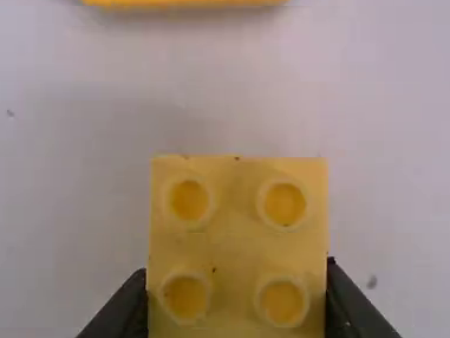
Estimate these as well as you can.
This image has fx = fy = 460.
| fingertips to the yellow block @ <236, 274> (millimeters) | 14 |
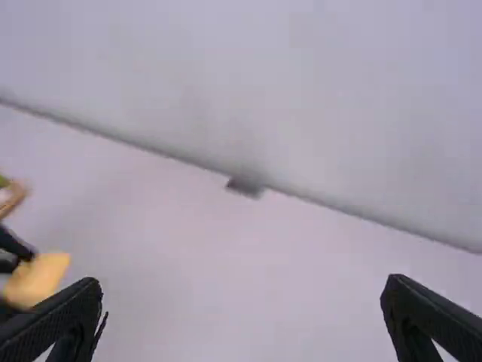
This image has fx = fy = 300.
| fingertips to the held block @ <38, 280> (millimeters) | 160 |
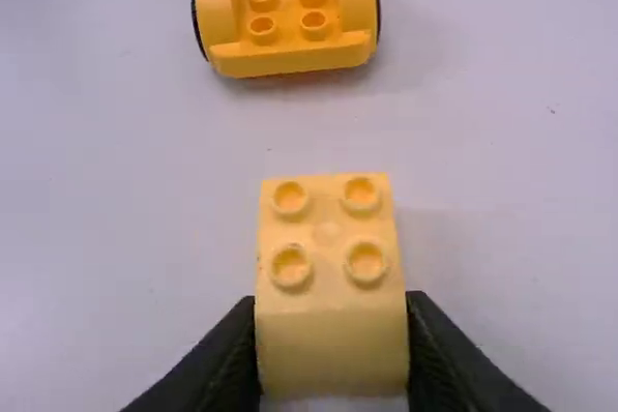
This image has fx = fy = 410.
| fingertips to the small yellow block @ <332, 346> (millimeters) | 15 |
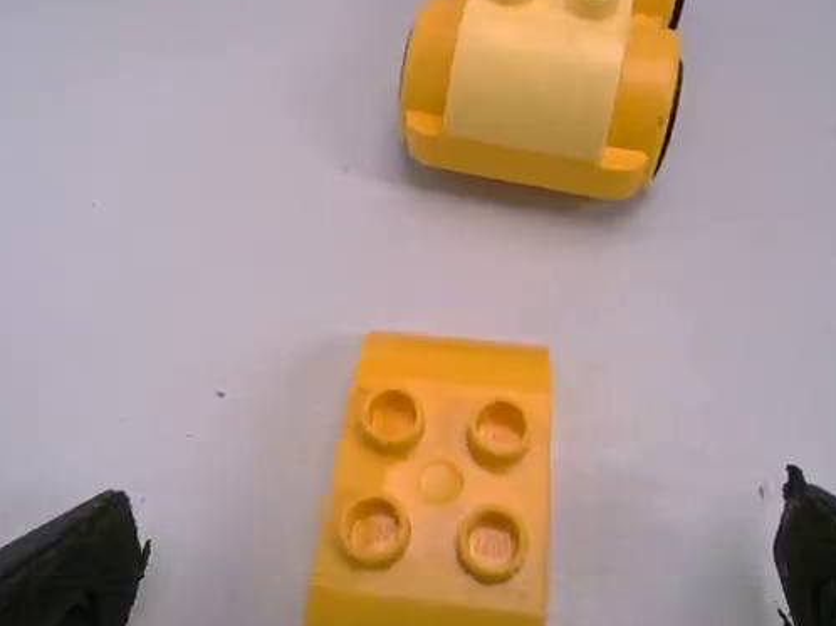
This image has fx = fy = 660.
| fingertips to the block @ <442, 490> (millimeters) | 9 |
